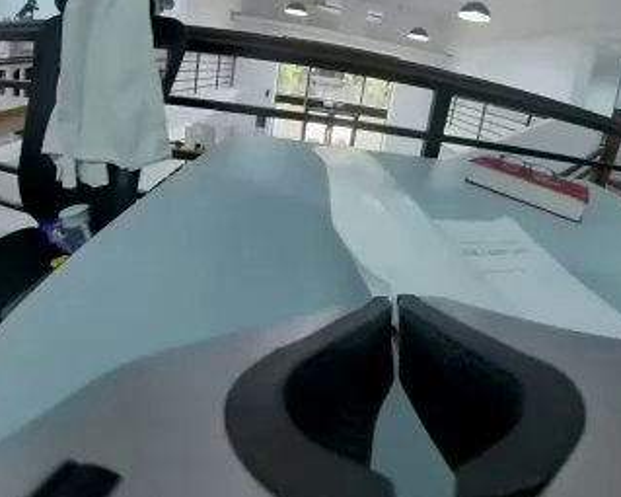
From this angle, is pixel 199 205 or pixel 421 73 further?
pixel 421 73

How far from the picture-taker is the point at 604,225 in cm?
42.6

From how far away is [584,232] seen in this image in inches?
15.70

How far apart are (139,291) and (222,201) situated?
0.186 meters

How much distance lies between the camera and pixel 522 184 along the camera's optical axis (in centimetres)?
49.7

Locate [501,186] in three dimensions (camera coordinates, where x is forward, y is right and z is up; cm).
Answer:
(53.6, 40.8, 11.8)

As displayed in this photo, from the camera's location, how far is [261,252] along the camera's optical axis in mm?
324

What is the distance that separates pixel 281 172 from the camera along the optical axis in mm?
532

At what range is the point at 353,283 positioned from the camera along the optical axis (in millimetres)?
290

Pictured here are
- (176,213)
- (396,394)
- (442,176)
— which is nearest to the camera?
(396,394)

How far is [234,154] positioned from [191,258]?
0.348 metres

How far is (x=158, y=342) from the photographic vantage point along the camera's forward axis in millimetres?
220

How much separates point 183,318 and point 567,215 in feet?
2.103

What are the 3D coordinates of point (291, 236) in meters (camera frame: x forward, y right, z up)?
(0.355, -0.023, 0.013)

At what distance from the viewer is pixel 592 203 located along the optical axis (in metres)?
0.536

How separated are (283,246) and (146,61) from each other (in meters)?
0.501

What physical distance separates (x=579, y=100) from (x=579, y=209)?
4.754 metres

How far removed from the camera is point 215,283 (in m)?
0.279

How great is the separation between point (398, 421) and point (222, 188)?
0.381 meters

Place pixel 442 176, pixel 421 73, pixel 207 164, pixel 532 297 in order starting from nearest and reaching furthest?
1. pixel 532 297
2. pixel 207 164
3. pixel 442 176
4. pixel 421 73

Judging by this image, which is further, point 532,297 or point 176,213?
point 176,213

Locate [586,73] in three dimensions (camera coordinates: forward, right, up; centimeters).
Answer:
(256.8, 409.4, 244.1)

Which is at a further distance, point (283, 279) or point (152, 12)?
point (152, 12)
